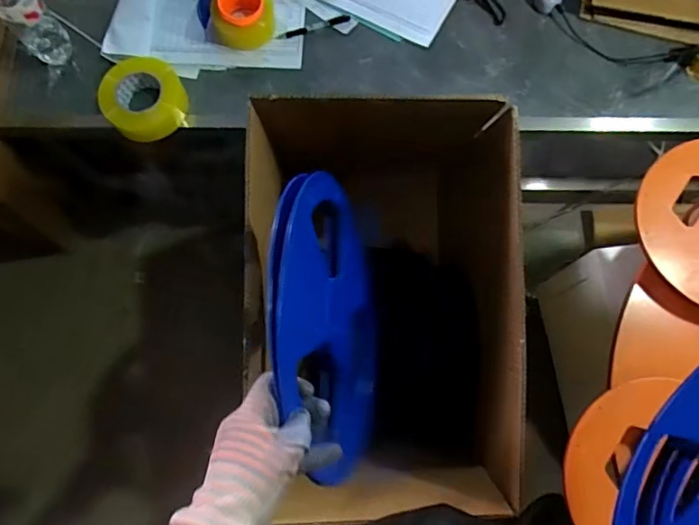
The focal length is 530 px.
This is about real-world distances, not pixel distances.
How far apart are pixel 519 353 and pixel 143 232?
36.86 inches

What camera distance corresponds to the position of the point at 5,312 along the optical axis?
130.2cm

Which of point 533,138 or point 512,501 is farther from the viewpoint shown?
point 533,138

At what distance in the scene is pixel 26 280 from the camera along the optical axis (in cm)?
131.2

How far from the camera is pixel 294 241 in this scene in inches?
18.17

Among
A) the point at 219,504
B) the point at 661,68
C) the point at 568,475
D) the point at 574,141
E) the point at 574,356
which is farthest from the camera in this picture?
the point at 574,141

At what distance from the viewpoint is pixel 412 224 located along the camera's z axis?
1149mm

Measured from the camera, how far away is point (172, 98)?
913mm

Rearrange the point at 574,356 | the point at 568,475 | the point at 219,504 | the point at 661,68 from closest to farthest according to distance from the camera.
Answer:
1. the point at 219,504
2. the point at 568,475
3. the point at 661,68
4. the point at 574,356

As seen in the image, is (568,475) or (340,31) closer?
(568,475)

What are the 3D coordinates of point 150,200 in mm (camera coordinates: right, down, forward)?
(-467, -145, 1235)

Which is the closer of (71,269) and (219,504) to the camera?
(219,504)

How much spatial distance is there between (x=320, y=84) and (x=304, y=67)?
4.5 centimetres

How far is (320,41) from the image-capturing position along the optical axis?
96.5 cm

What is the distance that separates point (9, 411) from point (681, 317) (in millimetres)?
1430

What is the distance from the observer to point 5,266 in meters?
1.302

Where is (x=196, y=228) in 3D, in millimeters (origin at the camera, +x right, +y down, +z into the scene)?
(-367, -81, 1261)

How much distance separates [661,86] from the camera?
0.938 metres

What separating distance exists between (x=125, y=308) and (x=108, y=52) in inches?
24.85

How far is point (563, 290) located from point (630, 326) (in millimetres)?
279

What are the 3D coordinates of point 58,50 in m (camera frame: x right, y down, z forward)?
(-0.522, -0.380, 0.939)

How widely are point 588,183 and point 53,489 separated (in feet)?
4.938

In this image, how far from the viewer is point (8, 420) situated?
127.6 cm
